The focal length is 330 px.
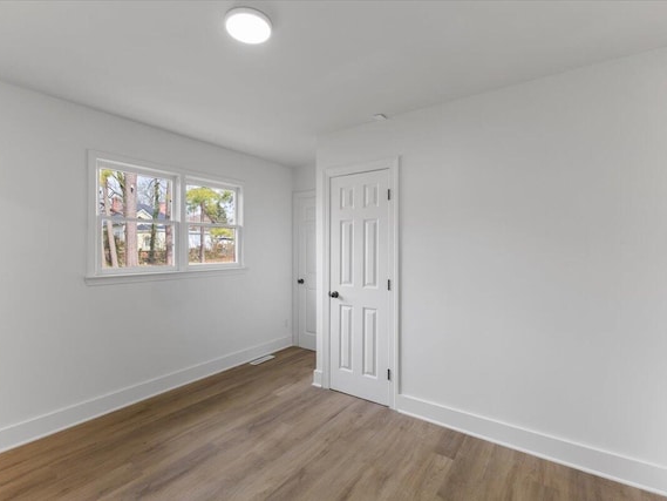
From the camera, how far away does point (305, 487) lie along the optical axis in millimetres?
1991

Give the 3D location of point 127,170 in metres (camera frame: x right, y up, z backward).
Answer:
(-1.98, 0.76, -3.04)

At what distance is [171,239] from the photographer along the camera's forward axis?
3426mm

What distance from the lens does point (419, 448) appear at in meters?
2.40

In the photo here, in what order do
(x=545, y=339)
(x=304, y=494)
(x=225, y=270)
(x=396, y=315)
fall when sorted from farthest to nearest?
(x=225, y=270) → (x=396, y=315) → (x=545, y=339) → (x=304, y=494)

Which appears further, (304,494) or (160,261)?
(160,261)

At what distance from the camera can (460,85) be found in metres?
2.45

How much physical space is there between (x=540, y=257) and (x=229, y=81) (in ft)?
8.39

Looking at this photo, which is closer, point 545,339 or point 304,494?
point 304,494

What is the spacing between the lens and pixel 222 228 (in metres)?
3.96

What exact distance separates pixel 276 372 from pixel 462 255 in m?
2.46

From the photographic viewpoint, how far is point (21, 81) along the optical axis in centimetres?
227

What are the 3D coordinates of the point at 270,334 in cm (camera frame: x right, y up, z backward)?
(-89, -117, -449)

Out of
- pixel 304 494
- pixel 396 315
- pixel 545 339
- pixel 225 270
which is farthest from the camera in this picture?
pixel 225 270

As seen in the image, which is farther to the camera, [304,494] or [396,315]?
[396,315]

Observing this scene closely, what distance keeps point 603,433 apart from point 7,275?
4.23 meters

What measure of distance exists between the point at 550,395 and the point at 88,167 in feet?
13.1

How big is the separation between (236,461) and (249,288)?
2256mm

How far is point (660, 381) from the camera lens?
205 cm

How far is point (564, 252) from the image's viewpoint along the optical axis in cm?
231

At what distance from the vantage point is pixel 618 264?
2.15 metres

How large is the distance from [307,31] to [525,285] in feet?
7.25

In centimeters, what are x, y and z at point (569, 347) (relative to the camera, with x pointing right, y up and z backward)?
(159, -66, -228)
